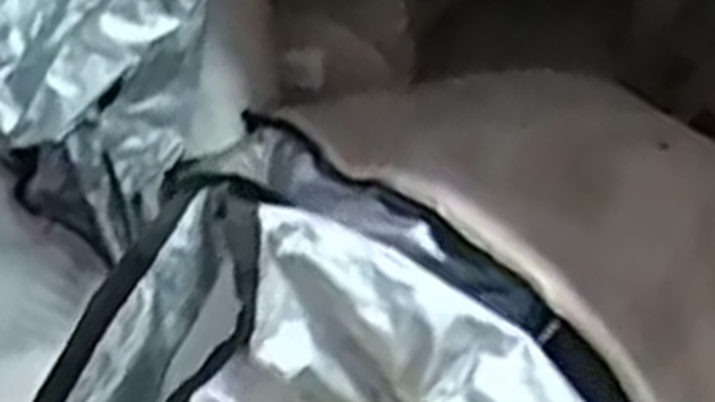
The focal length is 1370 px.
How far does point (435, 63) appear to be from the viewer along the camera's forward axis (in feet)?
5.806

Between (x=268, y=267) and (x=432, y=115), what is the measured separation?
2.793ft

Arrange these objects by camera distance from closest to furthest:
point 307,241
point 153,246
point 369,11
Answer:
point 307,241 < point 153,246 < point 369,11

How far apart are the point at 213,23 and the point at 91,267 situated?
9.80 inches

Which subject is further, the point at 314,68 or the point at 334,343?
the point at 314,68

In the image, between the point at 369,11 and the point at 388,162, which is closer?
the point at 388,162

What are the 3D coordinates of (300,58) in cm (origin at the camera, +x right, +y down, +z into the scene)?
(-6.2, -15.3, 147.6)

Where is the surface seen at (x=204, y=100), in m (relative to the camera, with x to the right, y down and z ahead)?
(-0.142, -0.093, 1.264)

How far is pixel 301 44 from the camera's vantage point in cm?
147.7

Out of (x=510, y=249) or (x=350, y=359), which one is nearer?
(x=350, y=359)

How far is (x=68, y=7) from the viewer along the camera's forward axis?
116.9 cm

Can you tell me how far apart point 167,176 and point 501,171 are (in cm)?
30.2

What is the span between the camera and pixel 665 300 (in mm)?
1185

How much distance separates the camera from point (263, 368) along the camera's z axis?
16.56 inches

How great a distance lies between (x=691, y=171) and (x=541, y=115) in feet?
0.473

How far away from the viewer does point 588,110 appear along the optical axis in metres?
1.310

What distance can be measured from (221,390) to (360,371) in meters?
0.050

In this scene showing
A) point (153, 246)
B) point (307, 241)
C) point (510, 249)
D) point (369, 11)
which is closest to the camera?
point (307, 241)

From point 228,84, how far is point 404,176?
195 millimetres

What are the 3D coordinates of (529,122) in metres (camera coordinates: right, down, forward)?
(0.156, -0.071, 1.265)

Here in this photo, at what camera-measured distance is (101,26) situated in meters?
1.125

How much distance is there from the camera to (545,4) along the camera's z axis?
1.692 meters

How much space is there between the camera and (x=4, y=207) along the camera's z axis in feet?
3.967
